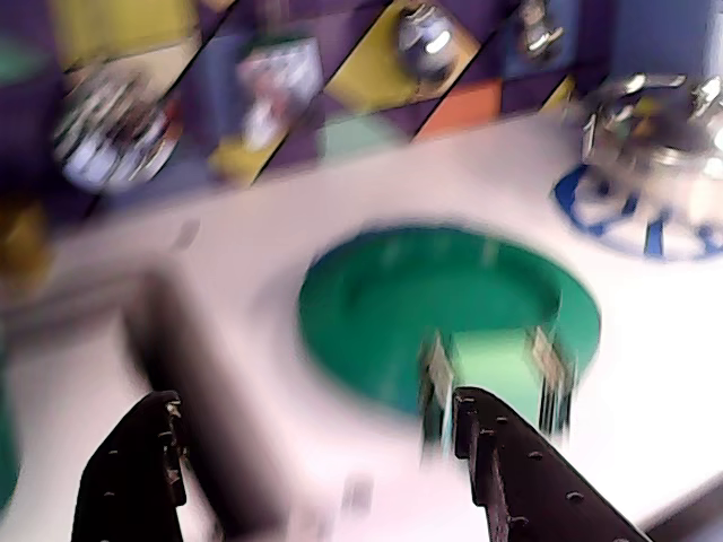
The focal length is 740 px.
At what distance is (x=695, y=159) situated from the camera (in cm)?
33.7

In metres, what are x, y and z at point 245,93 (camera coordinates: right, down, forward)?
(-0.072, -0.088, 0.371)

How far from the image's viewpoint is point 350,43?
391 mm

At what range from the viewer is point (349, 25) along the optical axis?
1.262 ft

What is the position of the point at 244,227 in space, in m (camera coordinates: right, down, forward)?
(-0.072, -0.020, 0.370)

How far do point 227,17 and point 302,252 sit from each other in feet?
0.390

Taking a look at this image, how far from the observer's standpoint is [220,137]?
1.246ft

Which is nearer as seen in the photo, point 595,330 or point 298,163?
point 595,330

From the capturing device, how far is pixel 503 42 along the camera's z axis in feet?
1.437

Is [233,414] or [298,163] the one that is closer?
[233,414]

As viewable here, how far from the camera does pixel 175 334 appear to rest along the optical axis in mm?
307

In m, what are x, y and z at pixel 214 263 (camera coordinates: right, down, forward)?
(-0.081, -0.002, 0.346)

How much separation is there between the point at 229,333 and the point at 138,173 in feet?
0.302

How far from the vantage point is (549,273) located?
0.317 m

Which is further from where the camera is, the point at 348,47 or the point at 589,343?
the point at 348,47

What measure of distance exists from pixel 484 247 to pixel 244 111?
14.4 cm

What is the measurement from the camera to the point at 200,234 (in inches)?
14.37

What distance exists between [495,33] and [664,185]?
0.145m

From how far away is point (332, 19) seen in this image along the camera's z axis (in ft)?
1.240

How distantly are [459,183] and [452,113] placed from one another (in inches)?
2.50

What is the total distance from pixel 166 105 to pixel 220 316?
106mm
